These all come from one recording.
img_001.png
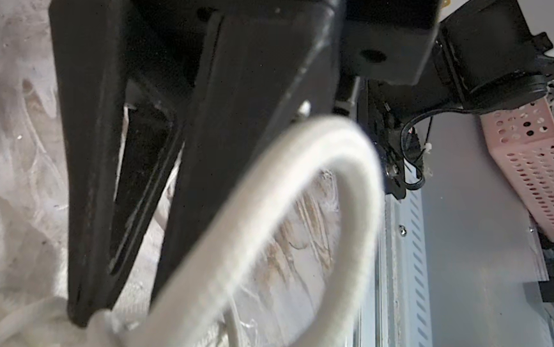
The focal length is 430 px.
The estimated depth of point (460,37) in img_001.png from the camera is 43 centimetres.
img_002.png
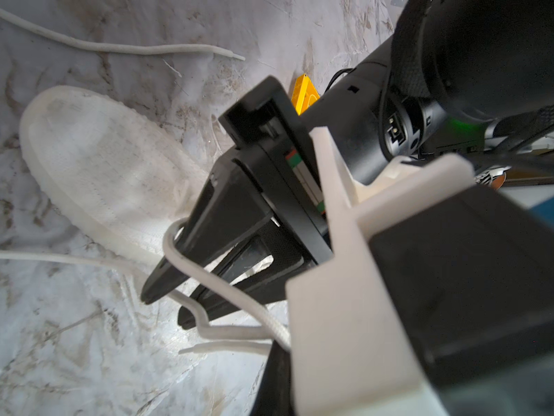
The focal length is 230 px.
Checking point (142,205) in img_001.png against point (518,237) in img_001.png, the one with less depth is point (142,205) in img_001.png.
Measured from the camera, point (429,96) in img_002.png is 11 centimetres away.
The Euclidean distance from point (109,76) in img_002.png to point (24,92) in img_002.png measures 5 centimetres.
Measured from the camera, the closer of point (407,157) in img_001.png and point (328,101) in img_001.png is point (328,101) in img_001.png.
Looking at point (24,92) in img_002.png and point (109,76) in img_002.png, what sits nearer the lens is point (24,92) in img_002.png.
